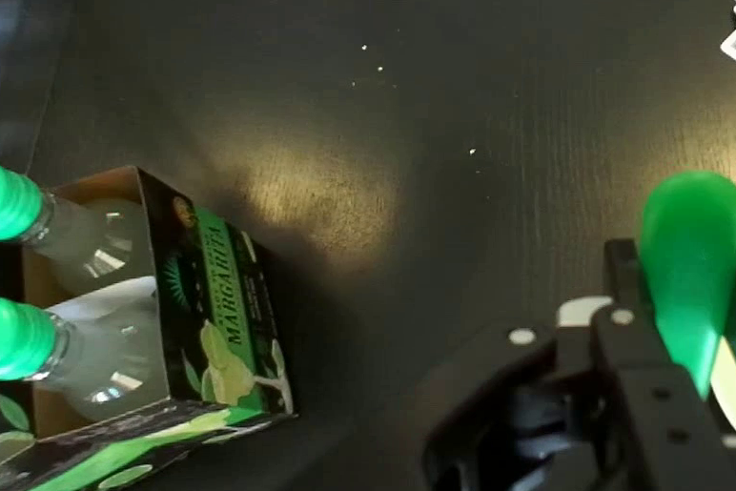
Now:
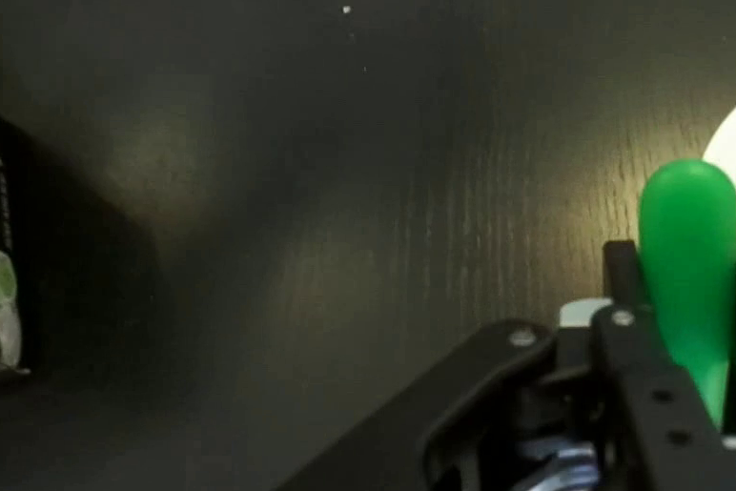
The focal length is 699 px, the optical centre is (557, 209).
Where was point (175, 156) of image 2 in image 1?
[369, 266]
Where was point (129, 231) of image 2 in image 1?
[345, 319]
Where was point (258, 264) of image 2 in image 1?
[430, 342]
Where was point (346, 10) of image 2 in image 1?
[472, 151]
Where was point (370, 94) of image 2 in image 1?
[494, 217]
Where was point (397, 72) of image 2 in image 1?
[511, 200]
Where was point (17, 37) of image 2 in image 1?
[256, 181]
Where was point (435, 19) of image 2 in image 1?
[535, 157]
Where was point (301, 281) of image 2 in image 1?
hidden
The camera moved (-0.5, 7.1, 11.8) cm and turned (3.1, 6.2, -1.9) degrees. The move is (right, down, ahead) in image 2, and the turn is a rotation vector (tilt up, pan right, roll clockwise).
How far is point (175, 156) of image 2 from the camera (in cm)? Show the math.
In image 1: (369, 266)
Lens distortion: small
With the camera's turn undone = (369, 266) rotated by (-3.1, -6.2, 1.9) degrees = (281, 299)
Disparity in y = 299 − 156 = 143 px
Pixels from centre = 299 − 209 = 90 px
Depth = (focal length × move down − pixels from centre × move ahead) ÷ disparity = (699 × 7.1 − 90 × 11.8) ÷ 143 = (4962.9 − 1062) ÷ 143 = 3900.9 ÷ 143 = 27.3 cm
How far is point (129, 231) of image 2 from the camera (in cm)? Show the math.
In image 1: (345, 319)
Lens distortion: small
With the camera's turn undone = (345, 319) rotated by (-3.1, -6.2, 1.9) degrees = (252, 355)
Disparity in y = 355 − 231 = 124 px
Pixels from centre = 355 − 209 = 146 px
Depth = (focal length × move down − pixels from centre × move ahead) ÷ disparity = (699 × 7.1 − 146 × 11.8) ÷ 124 = (4962.9 − 1722.8) ÷ 124 = 3240.1 ÷ 124 = 26.1 cm
